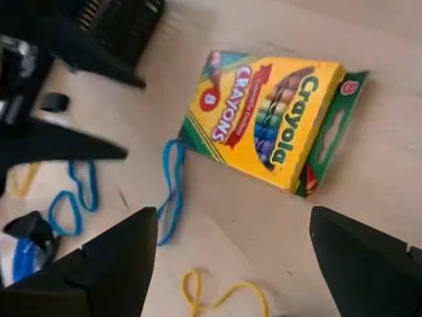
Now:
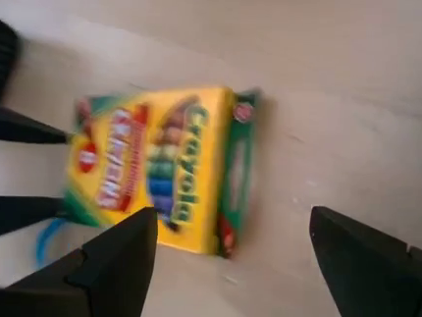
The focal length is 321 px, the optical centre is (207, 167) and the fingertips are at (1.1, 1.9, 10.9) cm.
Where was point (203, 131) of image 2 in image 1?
[311, 96]
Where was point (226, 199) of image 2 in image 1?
[315, 153]
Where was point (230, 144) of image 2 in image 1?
[329, 111]
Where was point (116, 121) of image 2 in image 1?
[241, 75]
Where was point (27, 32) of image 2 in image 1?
out of view
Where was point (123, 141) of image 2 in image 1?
[242, 92]
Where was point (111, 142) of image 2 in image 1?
[232, 91]
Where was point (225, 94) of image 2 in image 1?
[338, 72]
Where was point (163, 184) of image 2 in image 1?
[269, 132]
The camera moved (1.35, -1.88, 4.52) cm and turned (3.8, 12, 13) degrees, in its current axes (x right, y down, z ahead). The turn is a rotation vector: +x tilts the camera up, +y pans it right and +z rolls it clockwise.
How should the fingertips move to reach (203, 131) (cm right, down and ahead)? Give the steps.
Match in image 1: (311, 96)
Lens distortion: small
Corrected for the turn = (311, 96) rotated by (-3.8, -12, -13) degrees = (225, 107)
Shift in y = 107 − 131 = -24 px
Pixels from centre = 107 − 167 = -60 px
Depth = (focal length × move down − pixels from centre × move ahead) ÷ shift = (321 × (-1.88) − (-60) × 4.52) ÷ (-24) = (-603.48 − (-271.2)) ÷ (-24) = -332.28 ÷ (-24) = 13.8 cm
Right of the camera = (x − centre x) × depth ÷ focal length = (203 − 207) × 13.8 ÷ 321 = -0.2 cm
Down from the camera = (y − centre y) × depth ÷ focal length = (131 − 167) × 13.8 ÷ 321 = -1.5 cm
From the fingertips = (right, down, depth) − fingertips = (-0.2, -1.5, 13.8) − (1.1, 1.9, 10.9) = (-1.3, -3.4, 2.9) cm
If I closed now, would that point be between the fingertips? no
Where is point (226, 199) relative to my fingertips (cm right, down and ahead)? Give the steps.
Match in image 1: (315, 153)
Lens distortion: small
Corrected for the turn = (315, 153) rotated by (-3.8, -12, -13) degrees = (241, 159)
Shift in y = 159 − 199 = -40 px
Pixels from centre = 159 − 167 = -8 px
Depth = (focal length × move down − pixels from centre × move ahead) ÷ shift = (321 × (-1.88) − (-8) × 4.52) ÷ (-40) = (-603.48 − (-36.16)) ÷ (-40) = -567.32 ÷ (-40) = 14.2 cm
Right of the camera = (x − centre x) × depth ÷ focal length = (226 − 207) × 14.2 ÷ 321 = 0.8 cm
Down from the camera = (y − centre y) × depth ÷ focal length = (199 − 167) × 14.2 ÷ 321 = 1.4 cm
From the fingertips = (right, down, depth) − fingertips = (0.8, 1.4, 14.2) − (1.1, 1.9, 10.9) = (-0.3, -0.5, 3.3) cm
If I closed now, would that point be between the fingertips? no
